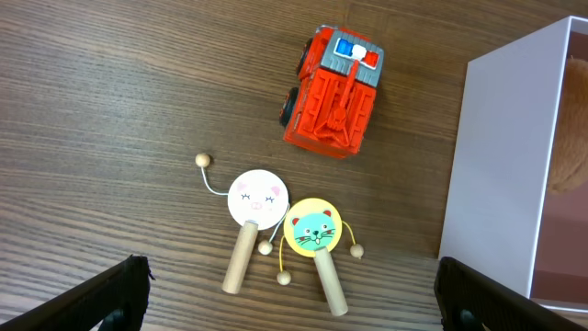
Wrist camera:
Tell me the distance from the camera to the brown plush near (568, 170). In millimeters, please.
about 296 mm

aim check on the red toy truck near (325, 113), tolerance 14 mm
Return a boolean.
false

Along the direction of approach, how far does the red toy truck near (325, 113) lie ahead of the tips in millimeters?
about 121 mm

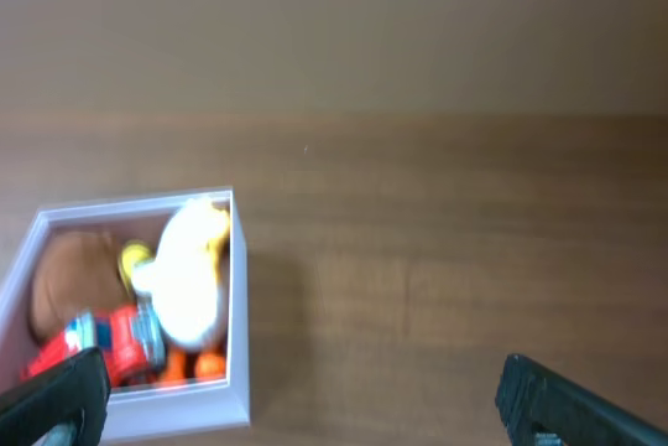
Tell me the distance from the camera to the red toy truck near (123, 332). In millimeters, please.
about 319 mm

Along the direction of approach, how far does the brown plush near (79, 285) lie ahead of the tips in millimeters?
about 218 mm

